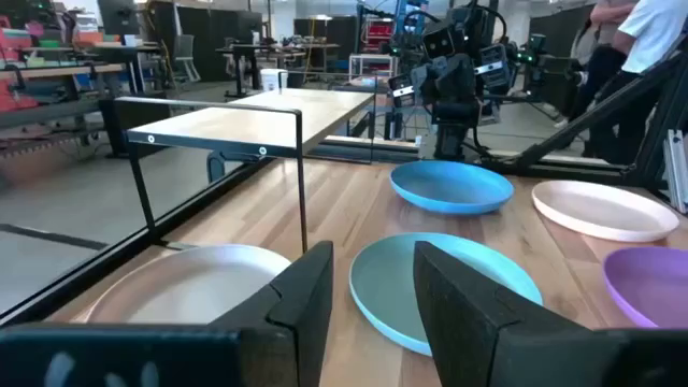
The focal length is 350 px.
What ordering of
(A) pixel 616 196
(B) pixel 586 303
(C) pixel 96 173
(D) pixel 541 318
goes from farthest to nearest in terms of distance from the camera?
(C) pixel 96 173, (A) pixel 616 196, (B) pixel 586 303, (D) pixel 541 318

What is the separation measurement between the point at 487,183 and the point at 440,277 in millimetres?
568

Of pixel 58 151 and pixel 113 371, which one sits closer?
pixel 113 371

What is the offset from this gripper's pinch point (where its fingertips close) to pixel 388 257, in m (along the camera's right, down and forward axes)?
(0.040, 0.053, 0.303)

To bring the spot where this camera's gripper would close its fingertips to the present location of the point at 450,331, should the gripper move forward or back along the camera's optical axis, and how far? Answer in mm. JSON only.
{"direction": "back", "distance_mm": 32}

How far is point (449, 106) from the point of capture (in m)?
0.659

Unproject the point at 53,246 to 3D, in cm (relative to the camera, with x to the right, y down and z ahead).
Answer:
(-172.8, 29.6, 202.7)

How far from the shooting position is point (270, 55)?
4.625 meters

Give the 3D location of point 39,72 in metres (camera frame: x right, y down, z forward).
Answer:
(-2.502, -1.009, 2.805)

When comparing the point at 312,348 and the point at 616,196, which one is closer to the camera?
the point at 312,348

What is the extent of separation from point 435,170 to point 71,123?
4320mm

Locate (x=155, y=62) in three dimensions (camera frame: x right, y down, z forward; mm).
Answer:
(-2320, -1621, 4188)

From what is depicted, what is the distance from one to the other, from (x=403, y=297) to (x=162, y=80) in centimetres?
481.5

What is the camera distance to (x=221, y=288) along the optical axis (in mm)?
362

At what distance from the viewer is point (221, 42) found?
4502 millimetres

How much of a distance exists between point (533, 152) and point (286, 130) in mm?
536

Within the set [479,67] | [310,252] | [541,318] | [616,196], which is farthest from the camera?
[616,196]

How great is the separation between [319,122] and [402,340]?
268 millimetres

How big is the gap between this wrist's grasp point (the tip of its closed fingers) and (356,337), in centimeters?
22.5

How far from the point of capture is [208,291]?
0.358m

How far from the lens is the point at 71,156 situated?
11.538 feet

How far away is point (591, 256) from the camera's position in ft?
1.414

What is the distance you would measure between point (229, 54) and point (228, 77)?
30.6 cm

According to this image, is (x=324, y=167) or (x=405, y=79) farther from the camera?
(x=324, y=167)

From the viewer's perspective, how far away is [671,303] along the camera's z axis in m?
0.351

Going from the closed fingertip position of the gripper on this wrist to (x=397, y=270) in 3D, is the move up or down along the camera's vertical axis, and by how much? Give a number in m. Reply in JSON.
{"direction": "down", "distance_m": 0.064}

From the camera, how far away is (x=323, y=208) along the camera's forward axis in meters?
0.546
